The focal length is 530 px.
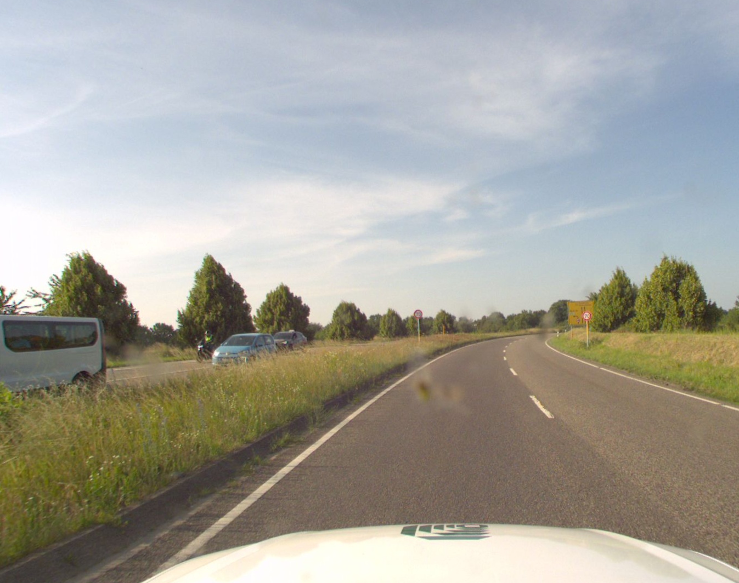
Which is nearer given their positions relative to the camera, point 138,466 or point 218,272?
point 138,466

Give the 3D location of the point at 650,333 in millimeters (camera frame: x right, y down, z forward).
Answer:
(15660, 2309, 27756)

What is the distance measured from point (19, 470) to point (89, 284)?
3776 centimetres

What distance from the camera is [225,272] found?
56.4 metres

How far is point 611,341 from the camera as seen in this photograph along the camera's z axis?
29813mm

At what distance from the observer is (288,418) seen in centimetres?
863

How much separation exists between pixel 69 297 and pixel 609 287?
41.9 meters

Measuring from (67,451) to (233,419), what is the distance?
2.69 m

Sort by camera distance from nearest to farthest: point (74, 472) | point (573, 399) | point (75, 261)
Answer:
point (74, 472)
point (573, 399)
point (75, 261)

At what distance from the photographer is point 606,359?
879 inches

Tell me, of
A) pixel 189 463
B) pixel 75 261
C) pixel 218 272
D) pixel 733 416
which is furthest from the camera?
pixel 218 272

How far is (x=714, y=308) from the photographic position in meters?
28.7

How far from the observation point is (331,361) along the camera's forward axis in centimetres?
1533

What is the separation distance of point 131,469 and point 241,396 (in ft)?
13.8

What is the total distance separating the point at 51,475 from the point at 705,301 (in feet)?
107

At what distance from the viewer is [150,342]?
55820 millimetres

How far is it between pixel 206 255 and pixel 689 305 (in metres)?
43.8

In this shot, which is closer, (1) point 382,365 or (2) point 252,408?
(2) point 252,408

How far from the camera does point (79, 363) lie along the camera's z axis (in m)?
12.6

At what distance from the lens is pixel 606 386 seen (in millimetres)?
13649

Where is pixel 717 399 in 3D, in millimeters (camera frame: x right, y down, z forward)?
(7568, 2310, 10579)

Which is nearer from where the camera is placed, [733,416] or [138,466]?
[138,466]

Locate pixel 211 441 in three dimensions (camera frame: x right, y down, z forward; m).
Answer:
(-1.77, 1.71, 6.31)
